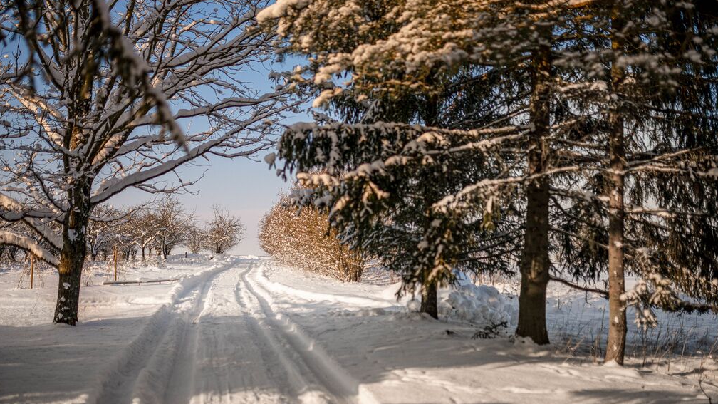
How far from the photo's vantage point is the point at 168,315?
9693 millimetres

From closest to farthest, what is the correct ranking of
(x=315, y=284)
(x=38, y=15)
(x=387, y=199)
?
(x=38, y=15) < (x=387, y=199) < (x=315, y=284)

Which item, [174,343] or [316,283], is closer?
[174,343]

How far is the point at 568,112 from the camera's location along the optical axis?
591 cm

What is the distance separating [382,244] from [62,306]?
6788 millimetres

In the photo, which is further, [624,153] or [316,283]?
[316,283]

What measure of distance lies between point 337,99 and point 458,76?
7.59ft

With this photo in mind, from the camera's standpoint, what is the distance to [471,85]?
22.1ft

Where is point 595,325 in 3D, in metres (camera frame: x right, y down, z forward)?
(5.88, 3.07, 9.13)

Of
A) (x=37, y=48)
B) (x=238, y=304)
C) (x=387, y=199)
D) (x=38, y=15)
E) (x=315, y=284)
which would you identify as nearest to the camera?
(x=38, y=15)

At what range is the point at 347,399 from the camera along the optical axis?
4.19m

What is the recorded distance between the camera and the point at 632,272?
224 inches

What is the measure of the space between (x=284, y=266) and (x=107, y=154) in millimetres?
24166

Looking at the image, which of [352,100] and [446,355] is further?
[352,100]

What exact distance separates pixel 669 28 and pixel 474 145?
110 inches

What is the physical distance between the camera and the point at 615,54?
405 centimetres

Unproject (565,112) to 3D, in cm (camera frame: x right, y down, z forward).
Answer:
(371, -159, 661)

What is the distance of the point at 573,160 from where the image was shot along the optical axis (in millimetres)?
5776

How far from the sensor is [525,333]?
19.2ft

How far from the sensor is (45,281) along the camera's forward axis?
18.2 meters

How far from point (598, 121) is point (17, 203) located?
36.0 feet

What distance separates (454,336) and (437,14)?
16.2 ft

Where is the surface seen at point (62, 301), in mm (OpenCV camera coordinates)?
(-6179, 2077, 7661)
